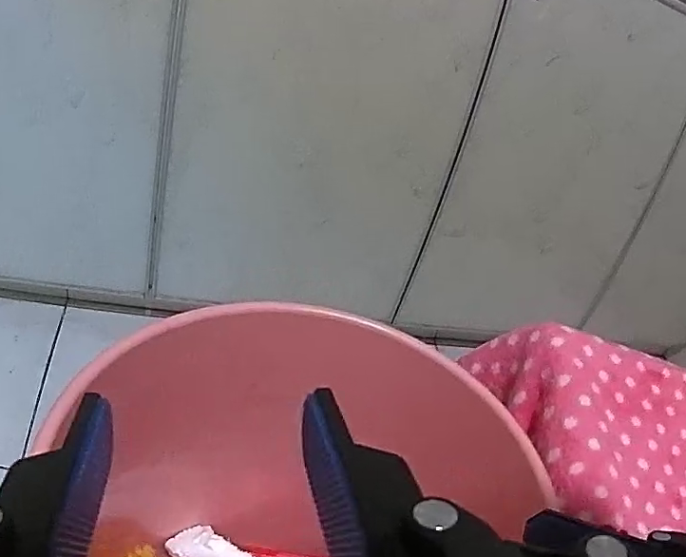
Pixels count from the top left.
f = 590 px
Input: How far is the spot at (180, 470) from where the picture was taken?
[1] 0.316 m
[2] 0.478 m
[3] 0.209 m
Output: 1
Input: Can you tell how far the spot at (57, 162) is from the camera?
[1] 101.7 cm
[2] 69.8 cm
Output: 2
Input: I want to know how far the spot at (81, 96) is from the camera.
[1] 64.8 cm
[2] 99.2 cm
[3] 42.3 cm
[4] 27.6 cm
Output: 1
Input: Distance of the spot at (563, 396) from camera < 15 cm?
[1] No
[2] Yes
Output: 1
